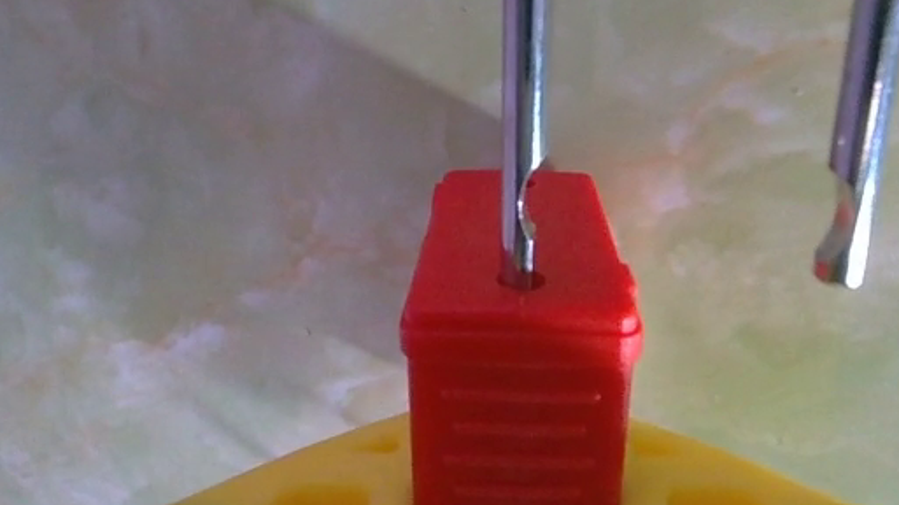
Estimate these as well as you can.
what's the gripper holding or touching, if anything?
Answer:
looks like a red padlock
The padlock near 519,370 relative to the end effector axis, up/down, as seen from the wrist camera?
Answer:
3.1 centimeters up in the tool frame.
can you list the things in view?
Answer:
red padlock with a silver shackle, yellow piece with holes, marbled surface
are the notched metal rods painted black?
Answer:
no, they're shiny silver
